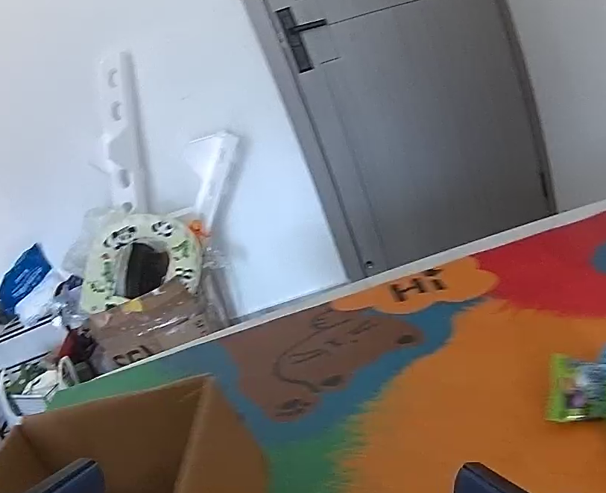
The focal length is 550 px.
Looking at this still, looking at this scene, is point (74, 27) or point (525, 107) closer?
point (74, 27)

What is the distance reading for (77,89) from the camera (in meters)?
1.785

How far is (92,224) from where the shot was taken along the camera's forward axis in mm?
1663

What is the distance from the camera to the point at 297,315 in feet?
1.860

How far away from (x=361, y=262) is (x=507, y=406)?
1.711m

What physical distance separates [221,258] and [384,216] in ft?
1.966

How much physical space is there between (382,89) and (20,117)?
127.5 centimetres

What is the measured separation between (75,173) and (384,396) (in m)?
1.764

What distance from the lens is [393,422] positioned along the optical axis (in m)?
0.365

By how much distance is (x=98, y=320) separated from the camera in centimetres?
170.3

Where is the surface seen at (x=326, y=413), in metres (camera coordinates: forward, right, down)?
(0.399, 0.018, 0.122)

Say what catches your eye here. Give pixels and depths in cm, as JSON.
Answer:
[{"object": "grey door", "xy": [409, 63], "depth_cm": 182.3}]

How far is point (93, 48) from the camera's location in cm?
174.4

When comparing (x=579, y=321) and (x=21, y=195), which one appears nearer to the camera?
(x=579, y=321)

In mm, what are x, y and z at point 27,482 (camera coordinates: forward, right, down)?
(310, -182, 150)

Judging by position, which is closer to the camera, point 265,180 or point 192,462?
point 192,462

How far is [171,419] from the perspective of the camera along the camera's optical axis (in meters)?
0.313

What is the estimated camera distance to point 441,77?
1841 mm
